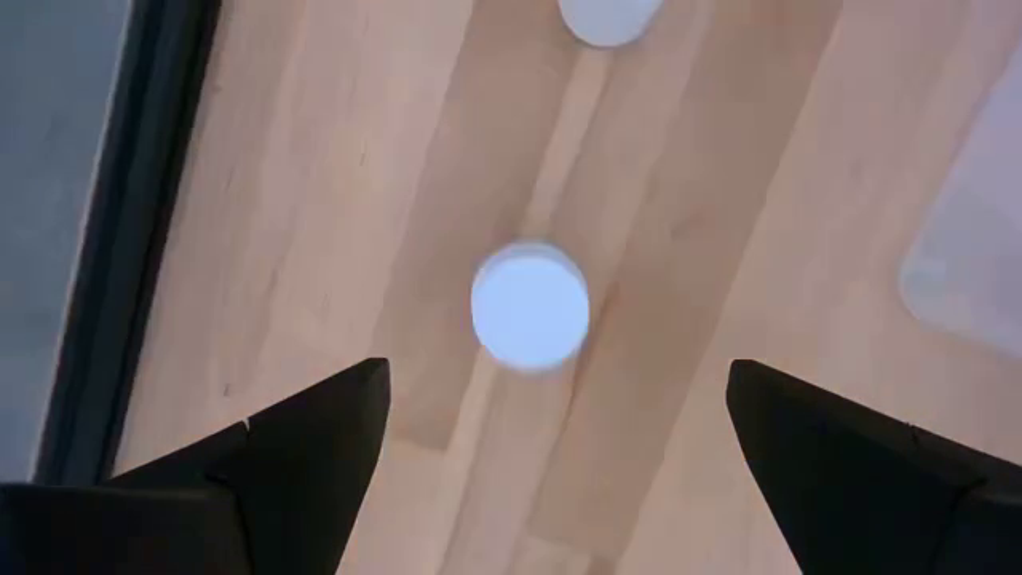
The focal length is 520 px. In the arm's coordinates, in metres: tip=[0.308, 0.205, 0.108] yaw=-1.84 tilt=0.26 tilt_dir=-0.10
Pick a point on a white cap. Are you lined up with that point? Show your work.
White cap: pixel (530, 294)
Where the gripper would land: (557, 339)
Offset right in the picture ≈ -0.008 m
Offset up in the picture ≈ 0.014 m
Picture right, in the arm's axes = (cos(yaw), sin(yaw)) = (cos(-1.84), sin(-1.84)) = (-0.266, -0.964)
Picture up, in the arm's axes = (-sin(yaw), cos(yaw)) = (0.964, -0.266)
Move = offset right · picture right + offset up · picture up = -0.008 · (-0.266, -0.964) + 0.014 · (0.964, -0.266) = (0.016, 0.004) m
New position = tip + move = (0.308, 0.205) + (0.016, 0.004) = (0.324, 0.209) m
Length of the move = √(0.016² + 0.004²) = 0.016 m
Lined up (within 0.02 m)? 0.016 < 0.02, so yes
